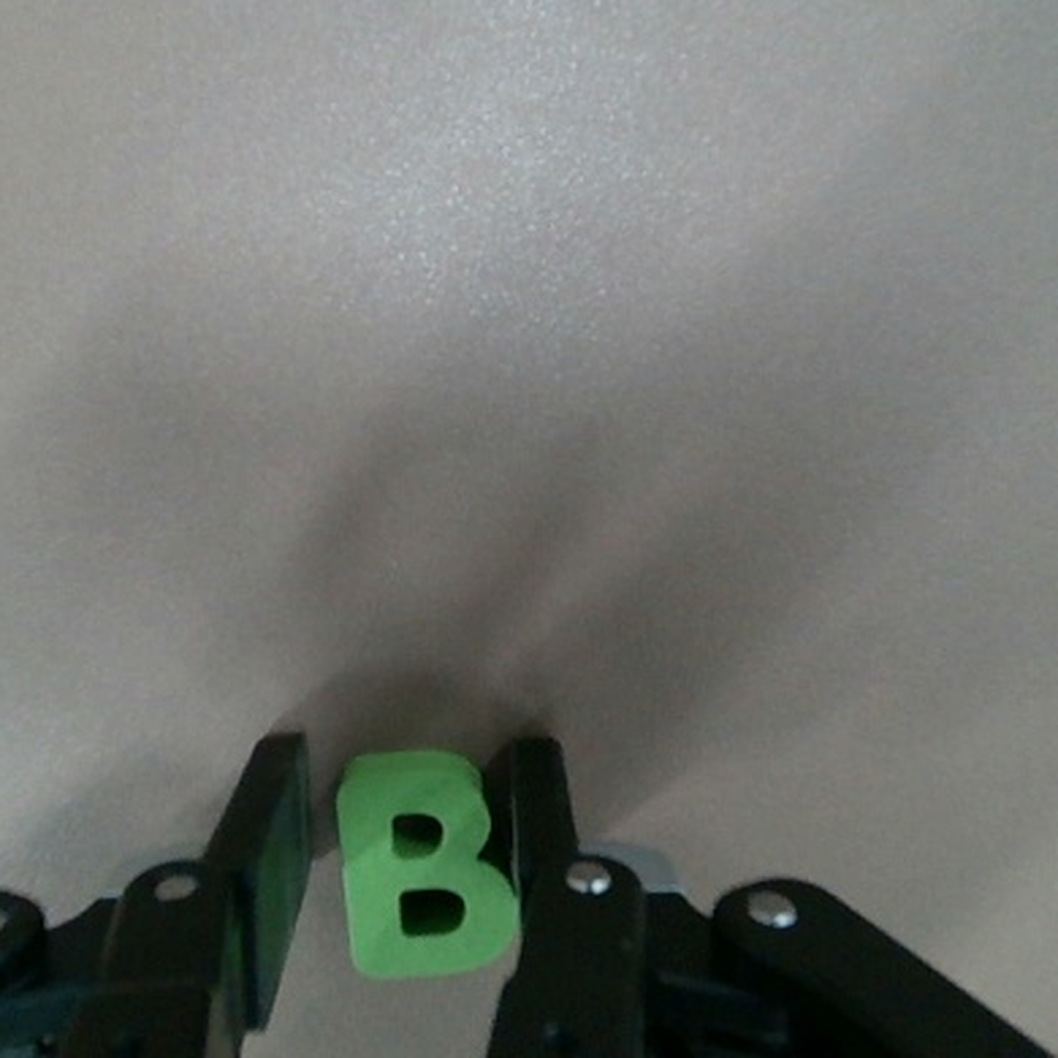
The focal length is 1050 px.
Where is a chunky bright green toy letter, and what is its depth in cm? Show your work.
Position in the image: (429, 910)
Opposite edges: (416, 753), (438, 974)
Apparent size = √((438 - 416)² + (974 - 753)²) = 222 px
Real size ≈ 3.2 cm
Distance = focal length × real size / apparent size = 1050 × 3.2 / 222 = 15.1 cm
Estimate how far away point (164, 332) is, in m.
0.152
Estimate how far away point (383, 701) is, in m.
0.156
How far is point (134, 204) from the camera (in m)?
0.150
